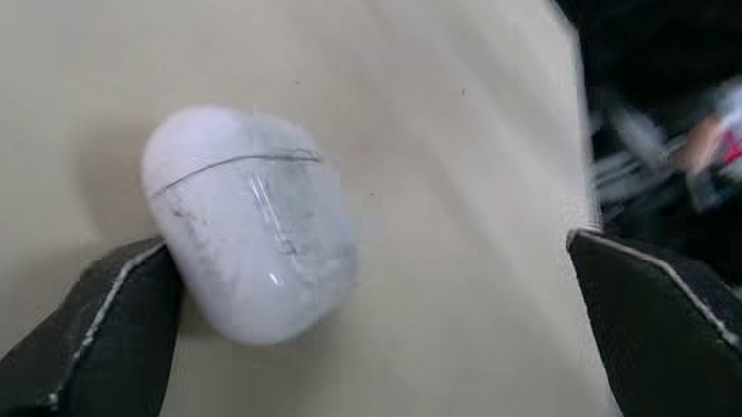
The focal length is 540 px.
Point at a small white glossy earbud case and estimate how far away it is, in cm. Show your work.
Pixel: (253, 222)
Edge pixels: (200, 106), (311, 325)
Size in pixels = sqrt((311 - 200)^2 + (325 - 106)^2) = 246 px
Actual size: about 4.2 cm
Distance from the camera = focal length * actual size / size in pixels = 540 * 4.2 / 246 = 9.2 cm
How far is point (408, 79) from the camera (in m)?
0.196
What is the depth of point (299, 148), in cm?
10.1
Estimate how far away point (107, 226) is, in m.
0.090
